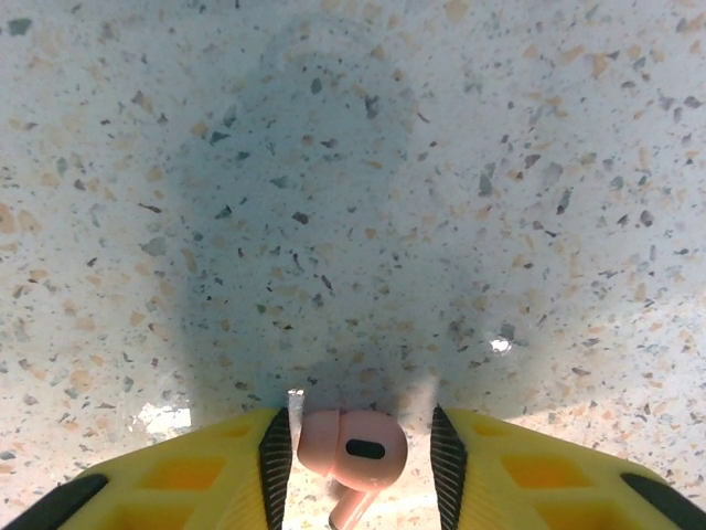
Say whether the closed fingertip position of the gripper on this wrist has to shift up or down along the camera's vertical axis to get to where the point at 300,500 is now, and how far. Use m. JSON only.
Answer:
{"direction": "down", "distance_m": 0.019}

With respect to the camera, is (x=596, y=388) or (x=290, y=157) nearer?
(x=290, y=157)

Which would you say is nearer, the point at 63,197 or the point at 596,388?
the point at 63,197

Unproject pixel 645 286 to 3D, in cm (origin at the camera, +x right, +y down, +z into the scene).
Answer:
(6.1, 0.4, 8.9)

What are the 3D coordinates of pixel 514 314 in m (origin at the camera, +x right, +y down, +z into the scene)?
(0.033, 0.009, 0.089)

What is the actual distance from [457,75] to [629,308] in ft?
0.198

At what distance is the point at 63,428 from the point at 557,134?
115 millimetres

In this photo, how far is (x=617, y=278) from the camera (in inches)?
3.47

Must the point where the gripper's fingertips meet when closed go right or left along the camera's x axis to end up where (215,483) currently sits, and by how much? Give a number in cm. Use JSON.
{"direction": "left", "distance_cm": 2.1}

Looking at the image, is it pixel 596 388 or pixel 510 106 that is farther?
pixel 596 388

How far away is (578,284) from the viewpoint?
0.088 m

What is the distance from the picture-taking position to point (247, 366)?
8.8 cm

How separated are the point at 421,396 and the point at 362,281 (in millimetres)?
30

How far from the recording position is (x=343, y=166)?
0.077 meters

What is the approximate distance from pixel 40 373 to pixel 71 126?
49 millimetres

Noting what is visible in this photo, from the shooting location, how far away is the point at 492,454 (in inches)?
2.69

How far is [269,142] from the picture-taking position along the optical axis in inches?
2.95

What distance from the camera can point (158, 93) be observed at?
7.1 cm

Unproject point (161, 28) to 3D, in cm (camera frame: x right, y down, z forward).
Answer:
(-3.1, -3.9, 6.8)

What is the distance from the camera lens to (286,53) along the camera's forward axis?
7.1 cm

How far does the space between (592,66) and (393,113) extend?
3.6cm

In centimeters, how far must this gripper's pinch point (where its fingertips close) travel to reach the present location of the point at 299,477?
2.0

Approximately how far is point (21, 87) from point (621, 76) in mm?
102

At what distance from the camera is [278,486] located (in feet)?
0.274

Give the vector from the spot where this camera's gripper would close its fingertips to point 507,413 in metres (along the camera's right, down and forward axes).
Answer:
(0.033, -0.002, 0.004)
